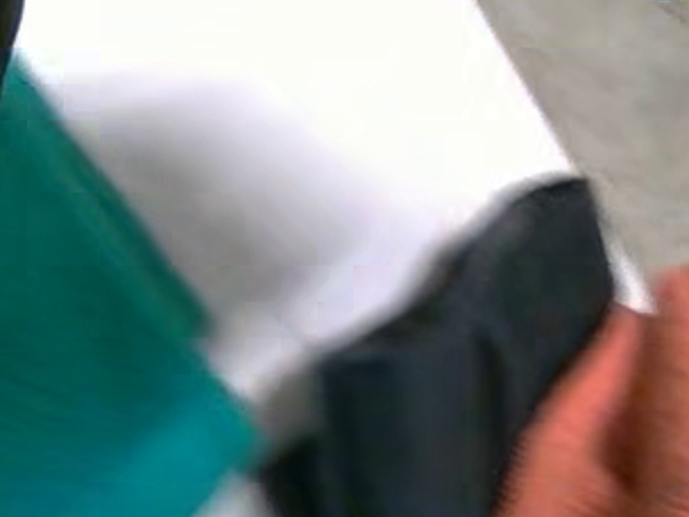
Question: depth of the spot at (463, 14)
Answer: 55.9 cm.

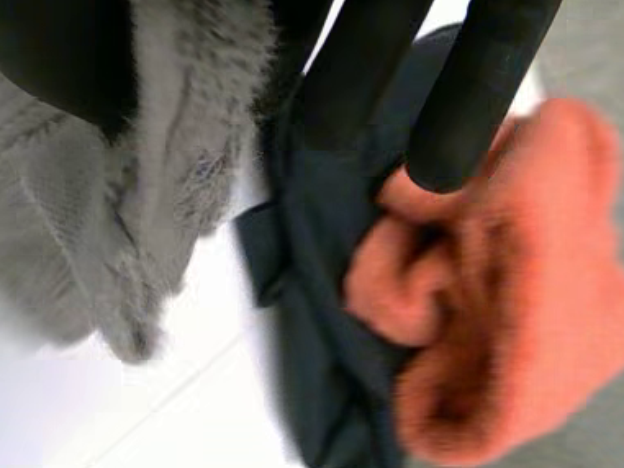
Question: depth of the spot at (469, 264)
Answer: 29.6 cm.

